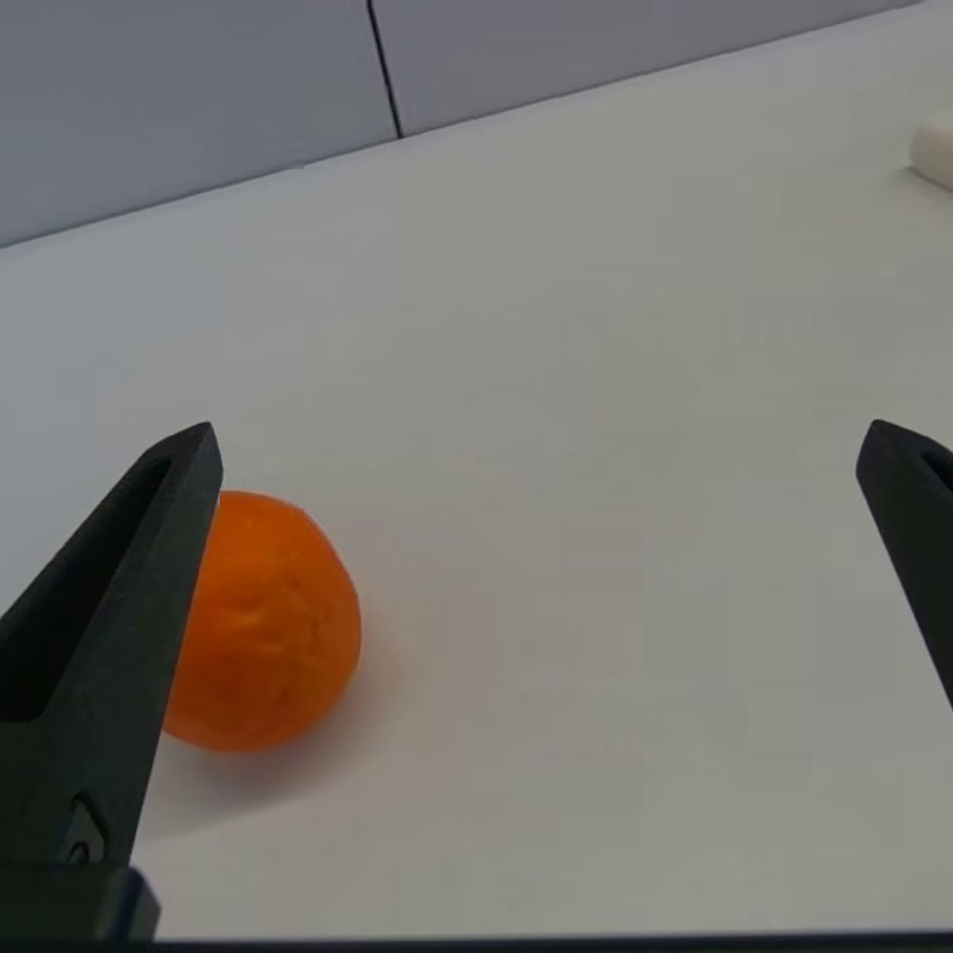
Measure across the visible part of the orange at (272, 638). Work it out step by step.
Actual size ≈ 7.1 cm
Edge pixels: (247, 752), (302, 511)
Apparent size = √((302 − 247)² + (752 − 511)²) = 247 px
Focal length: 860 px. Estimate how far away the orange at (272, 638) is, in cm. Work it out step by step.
Depth = focal length × actual size / apparent size = 860 × 7.1 / 247 = 24.7 cm
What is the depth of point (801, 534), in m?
0.299
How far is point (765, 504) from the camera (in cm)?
31.1
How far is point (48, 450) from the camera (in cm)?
41.8
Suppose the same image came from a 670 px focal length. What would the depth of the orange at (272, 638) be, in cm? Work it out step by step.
Depth = focal length × actual size / apparent size = 670 × 7.1 / 247 = 19.3 cm
